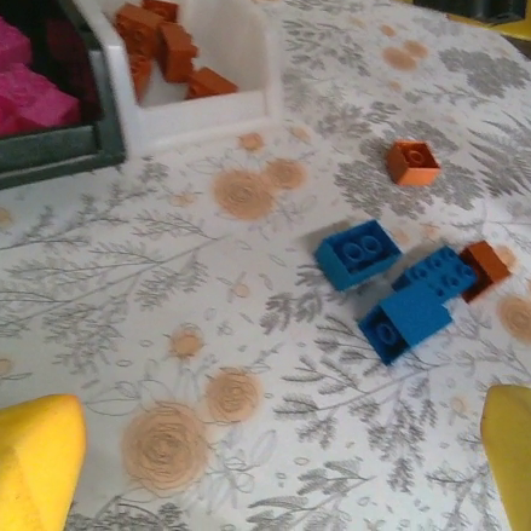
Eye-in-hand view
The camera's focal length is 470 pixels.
- If the centre marker had to be moved to sit on the black plastic bin near (4,165), should the marker go right or left?
- Left
- If the arm reached for the image centre instead of the black plastic bin near (4,165), which way would it need to shift to reach the black plastic bin near (4,165), left or right?
- Left
